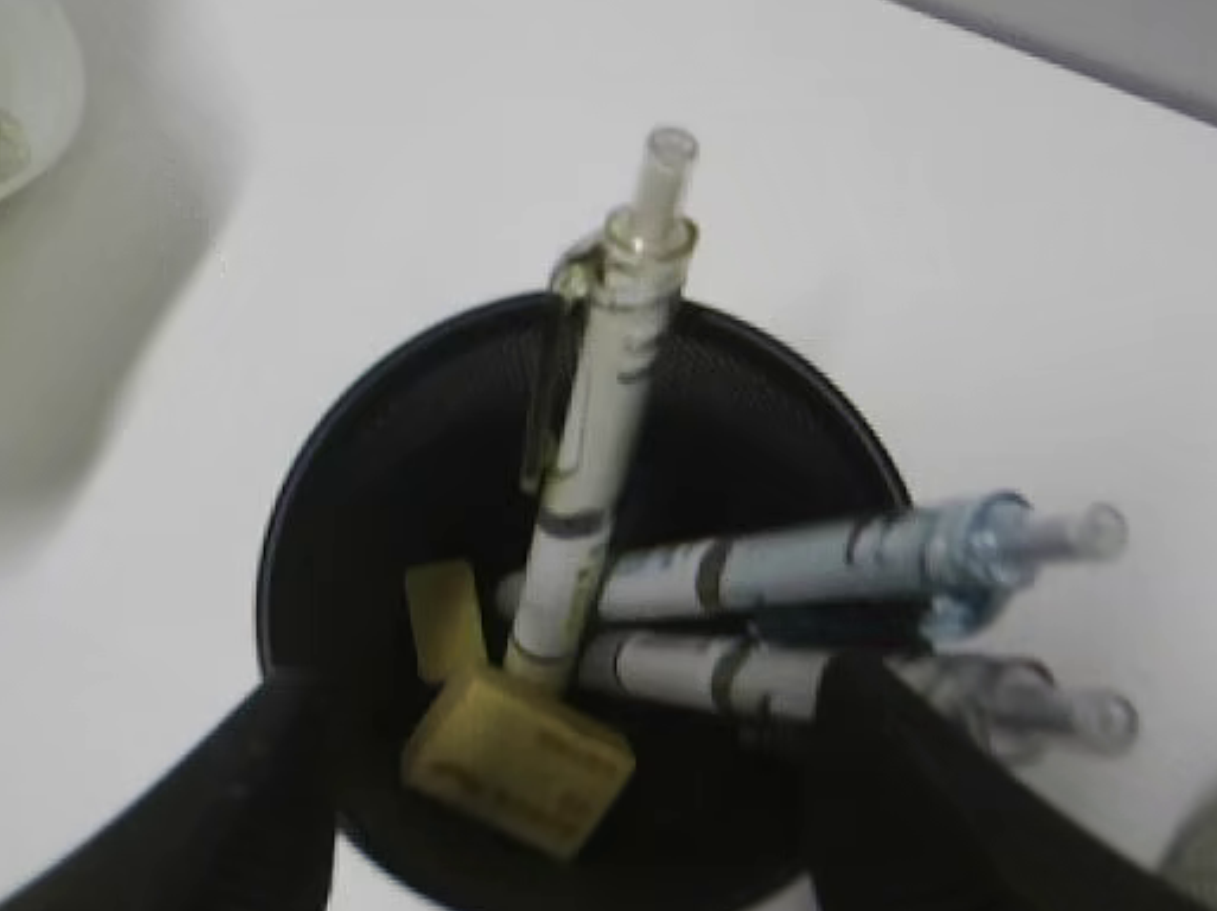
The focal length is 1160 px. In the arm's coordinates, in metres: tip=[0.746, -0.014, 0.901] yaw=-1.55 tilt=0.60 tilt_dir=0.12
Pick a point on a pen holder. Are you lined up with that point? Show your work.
Pen holder: pixel (406, 473)
Spot straight below the gripper: (592, 726)
Offset right in the picture ≈ -0.027 m
Offset up in the picture ≈ 0.040 m
Picture right, in the arm's axes = (cos(yaw), sin(yaw)) = (cos(-1.55), sin(-1.55)) = (0.021, -1.000)
Picture up, in the arm's axes = (-sin(yaw), cos(yaw)) = (1.000, 0.021)
Move = offset right * picture right + offset up * picture up = -0.027 * (0.021, -1.000) + 0.040 * (1.000, 0.021) = (0.039, 0.028) m
Target = tip + move = (0.746, -0.014) + (0.039, 0.028) = (0.785, 0.014) m
Distance to move = sqrt(0.039^2 + 0.028^2) = 0.048 m
Lined up (within 0.02 m)? 0.048 >= 0.02, so no
